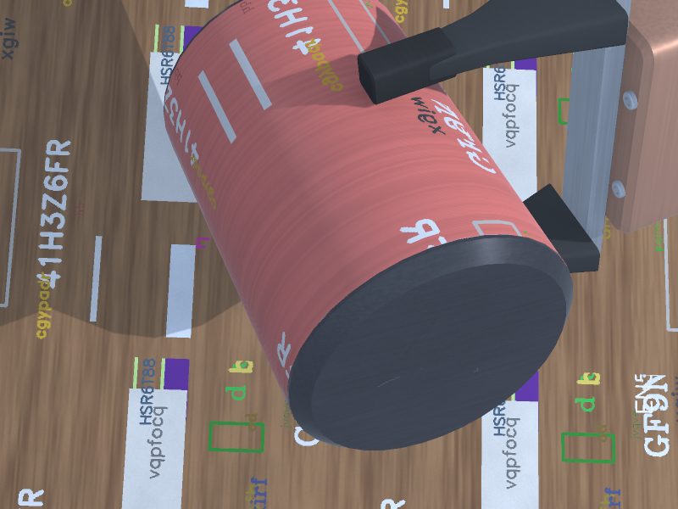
Input: Find the distance between the point at x=421, y=374 and the camera. Give it in cm. Round it. Tell me briefly.
Output: Close to 28 centimetres.
Input: Answer this for the image: the can near x=360, y=226 closer to the camera than the point at x=552, y=232? Return a boolean.
Output: true
Input: camera to the point at x=116, y=502 distance pls
Give it in cm. Round it. Tell me briefly.
Output: Roughly 64 centimetres.
Input: Is the distance from the camera to the point at x=244, y=277 greater than the distance to the point at x=70, y=308? Return a boolean.
Output: false
Input: Not the pixel distance, the real one: how far is the can near x=360, y=226 from the point at x=228, y=293? Give it in cm. Round it. Tell me briefly.
Output: Roughly 41 centimetres in a straight line.
Input: The point at x=276, y=81 is it farther from camera than the point at x=228, y=293? Return a boolean.
Output: false
Input: What distance is there between the point at x=552, y=232 and the point at x=70, y=308? Give it in cm. Round it. Tell me briefly.
Output: Estimated: 37 centimetres.
